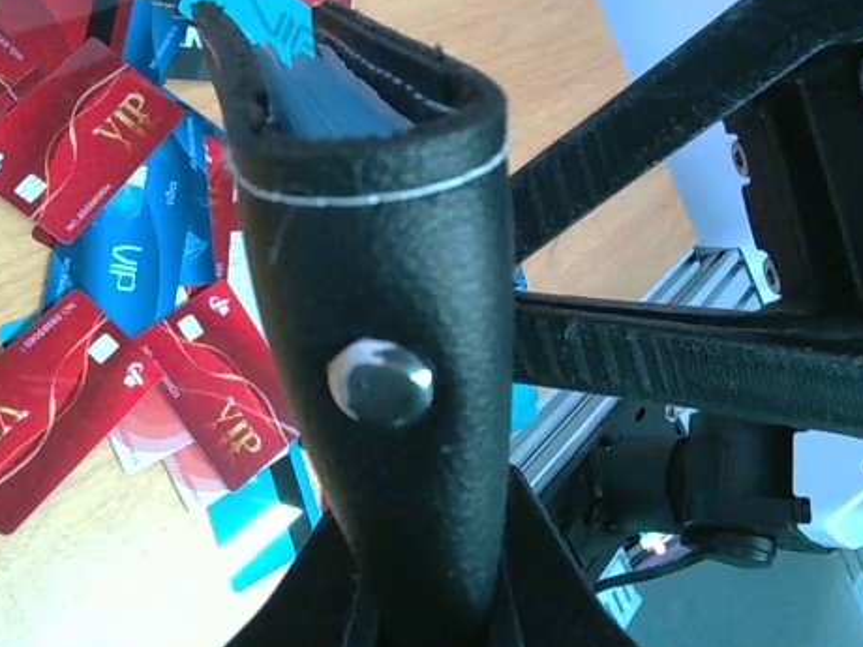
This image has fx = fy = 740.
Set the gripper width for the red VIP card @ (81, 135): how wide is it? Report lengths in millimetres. 54 millimetres
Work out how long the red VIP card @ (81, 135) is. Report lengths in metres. I make the red VIP card @ (81, 135) about 0.083 metres.
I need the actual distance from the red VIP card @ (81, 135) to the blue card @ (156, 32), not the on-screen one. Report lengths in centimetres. Approximately 6.8 centimetres.
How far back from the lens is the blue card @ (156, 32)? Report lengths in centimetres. That's 35.8 centimetres.
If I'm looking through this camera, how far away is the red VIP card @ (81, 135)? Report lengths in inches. Approximately 12.7 inches.
